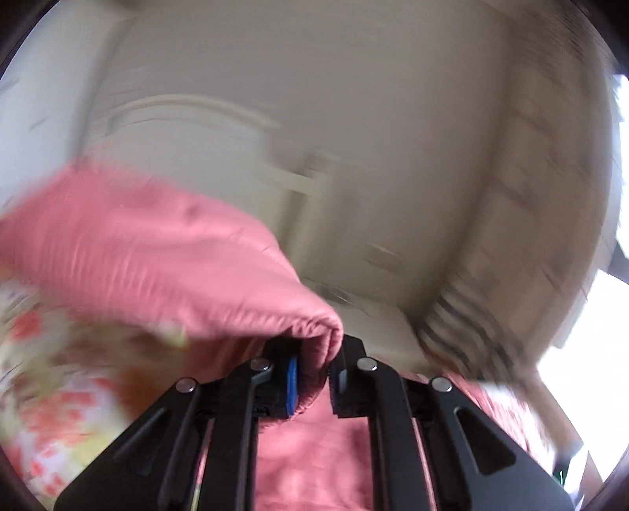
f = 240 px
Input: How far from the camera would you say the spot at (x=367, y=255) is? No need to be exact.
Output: 103 centimetres
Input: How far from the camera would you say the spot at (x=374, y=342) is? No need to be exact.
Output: 77 centimetres
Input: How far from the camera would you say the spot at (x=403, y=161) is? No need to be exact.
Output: 91 centimetres
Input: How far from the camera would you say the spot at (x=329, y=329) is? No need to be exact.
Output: 8 centimetres
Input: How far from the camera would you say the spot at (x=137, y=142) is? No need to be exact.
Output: 91 centimetres
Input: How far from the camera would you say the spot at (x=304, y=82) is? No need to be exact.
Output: 84 centimetres
